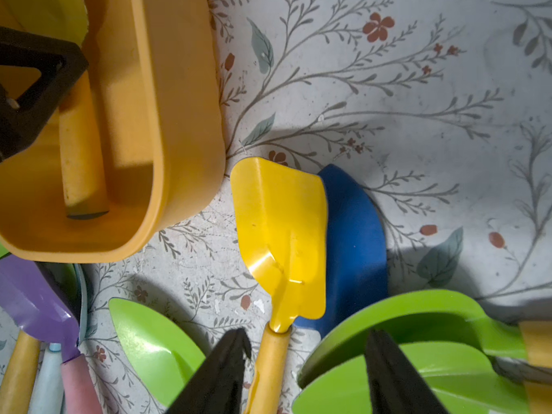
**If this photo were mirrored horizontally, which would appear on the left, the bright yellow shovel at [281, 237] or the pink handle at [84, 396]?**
The bright yellow shovel.

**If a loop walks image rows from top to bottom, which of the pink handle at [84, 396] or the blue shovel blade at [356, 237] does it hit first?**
The blue shovel blade.

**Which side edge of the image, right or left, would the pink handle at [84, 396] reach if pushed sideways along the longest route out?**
Right.

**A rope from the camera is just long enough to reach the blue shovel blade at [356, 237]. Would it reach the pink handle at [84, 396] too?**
No.

